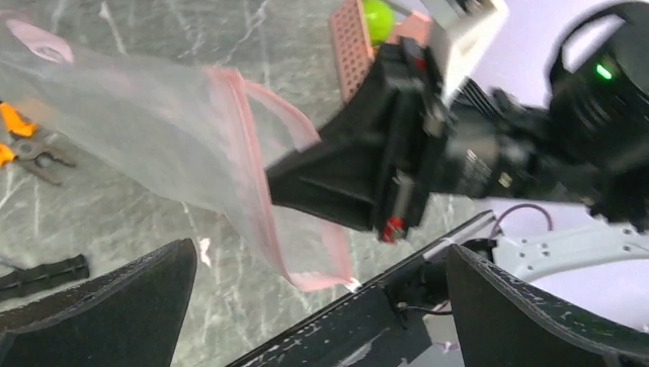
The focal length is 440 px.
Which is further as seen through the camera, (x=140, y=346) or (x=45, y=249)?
(x=45, y=249)

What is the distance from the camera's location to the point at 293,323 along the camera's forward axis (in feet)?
1.711

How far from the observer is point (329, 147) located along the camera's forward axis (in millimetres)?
241

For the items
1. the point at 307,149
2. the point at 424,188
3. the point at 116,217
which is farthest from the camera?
the point at 116,217

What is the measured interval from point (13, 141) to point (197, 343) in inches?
10.13

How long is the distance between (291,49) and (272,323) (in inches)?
16.25

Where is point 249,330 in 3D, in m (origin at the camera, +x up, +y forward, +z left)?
(-0.164, 0.483, 0.083)

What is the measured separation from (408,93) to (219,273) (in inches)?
13.80

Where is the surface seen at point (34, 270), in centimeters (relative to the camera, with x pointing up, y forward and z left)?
(-7.5, 37.5, 24.7)

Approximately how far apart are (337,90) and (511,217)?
452 millimetres

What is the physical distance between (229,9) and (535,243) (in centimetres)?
52.3

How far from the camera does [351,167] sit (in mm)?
248

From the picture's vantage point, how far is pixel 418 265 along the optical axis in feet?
2.254

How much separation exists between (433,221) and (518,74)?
0.315 metres

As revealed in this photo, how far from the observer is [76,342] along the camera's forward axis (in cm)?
8.2

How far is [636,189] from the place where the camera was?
24.3cm

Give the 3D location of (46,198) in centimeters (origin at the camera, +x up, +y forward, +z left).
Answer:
(-1.4, 40.7, 25.6)

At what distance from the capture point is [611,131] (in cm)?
19.4

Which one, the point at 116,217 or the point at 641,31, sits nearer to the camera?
the point at 641,31

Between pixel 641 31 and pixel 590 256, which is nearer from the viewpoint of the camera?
pixel 641 31

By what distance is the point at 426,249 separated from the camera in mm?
731

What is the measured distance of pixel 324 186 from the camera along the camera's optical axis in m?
0.257

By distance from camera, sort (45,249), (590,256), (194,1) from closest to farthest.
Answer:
1. (45,249)
2. (590,256)
3. (194,1)
